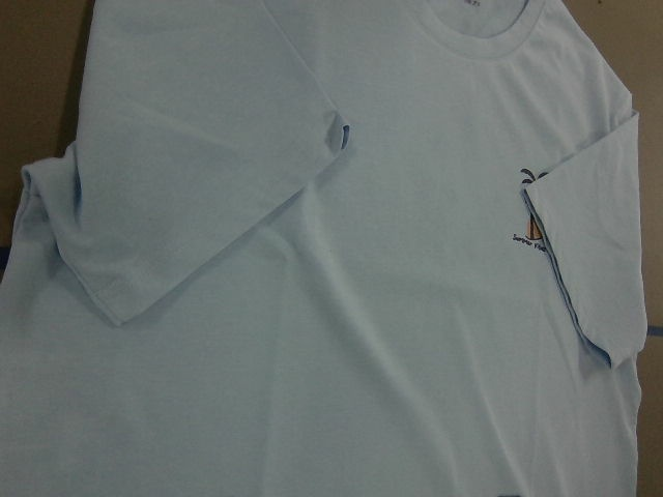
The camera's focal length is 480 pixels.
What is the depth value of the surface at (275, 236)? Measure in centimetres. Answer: About 28 cm
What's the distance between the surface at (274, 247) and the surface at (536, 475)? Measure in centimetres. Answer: About 28 cm
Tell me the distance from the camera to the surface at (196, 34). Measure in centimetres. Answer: About 27 cm
